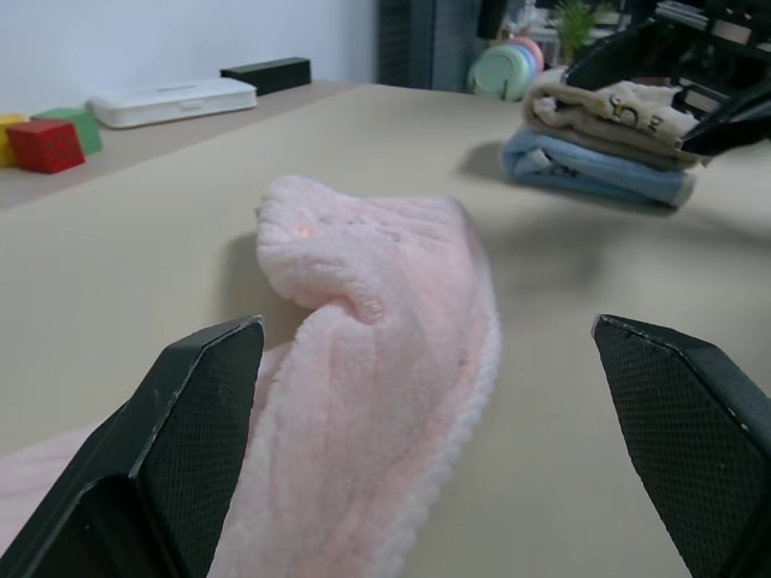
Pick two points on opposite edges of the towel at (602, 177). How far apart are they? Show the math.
Actual size ≈ 15.4 cm
Edges: (504, 149), (684, 201)
Size in pixels = √((684 − 504)² + (201 − 149)²) = 187 px
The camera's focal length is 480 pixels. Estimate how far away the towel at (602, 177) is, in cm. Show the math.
Depth = focal length × actual size ÷ size in pixels = 480 × 15.4 ÷ 187 = 39.5 cm
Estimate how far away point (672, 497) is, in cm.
7.4
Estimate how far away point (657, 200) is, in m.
0.390
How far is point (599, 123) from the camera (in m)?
0.392
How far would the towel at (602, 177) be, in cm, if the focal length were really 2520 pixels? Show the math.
Depth = focal length × actual size ÷ size in pixels = 2520 × 15.4 ÷ 187 = 207.5 cm
